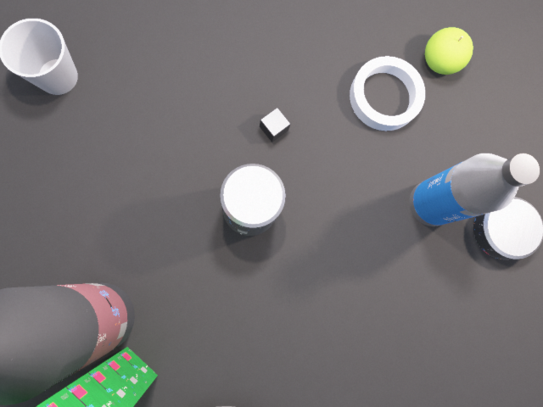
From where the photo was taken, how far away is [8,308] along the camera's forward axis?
329 mm

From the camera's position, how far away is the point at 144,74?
0.633 metres

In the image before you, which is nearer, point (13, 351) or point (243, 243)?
point (13, 351)

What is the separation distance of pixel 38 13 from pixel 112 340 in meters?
0.470

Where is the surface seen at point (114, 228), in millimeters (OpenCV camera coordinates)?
(-209, 33, 596)

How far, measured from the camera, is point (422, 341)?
1.983 ft

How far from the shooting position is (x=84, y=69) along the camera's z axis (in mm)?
628

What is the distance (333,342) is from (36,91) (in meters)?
0.528

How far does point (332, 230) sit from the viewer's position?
619mm

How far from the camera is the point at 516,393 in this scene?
0.603 meters

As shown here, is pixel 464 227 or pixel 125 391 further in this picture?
pixel 464 227

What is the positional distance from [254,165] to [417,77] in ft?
0.966

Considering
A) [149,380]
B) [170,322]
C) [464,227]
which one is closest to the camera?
[149,380]

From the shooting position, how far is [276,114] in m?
0.608

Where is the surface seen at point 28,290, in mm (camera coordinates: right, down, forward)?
(-191, 68, 354)

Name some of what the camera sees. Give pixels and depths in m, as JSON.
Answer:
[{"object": "bottle", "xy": [472, 188], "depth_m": 0.479}, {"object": "cup", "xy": [38, 55], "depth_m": 0.602}, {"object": "block", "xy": [274, 125], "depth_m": 0.606}, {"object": "can", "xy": [510, 231], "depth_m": 0.602}]

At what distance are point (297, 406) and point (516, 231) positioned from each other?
37.1 centimetres

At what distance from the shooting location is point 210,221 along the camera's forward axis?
1.993ft
